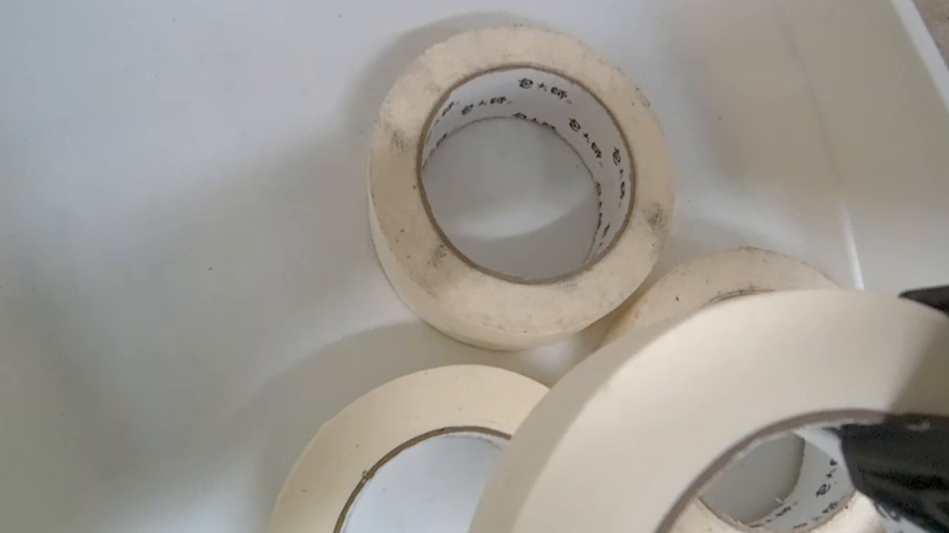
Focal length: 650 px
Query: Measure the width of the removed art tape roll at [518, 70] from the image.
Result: Somewhere near 11.1 centimeters.
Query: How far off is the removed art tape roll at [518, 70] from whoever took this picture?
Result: 24.4 centimeters, roughly.
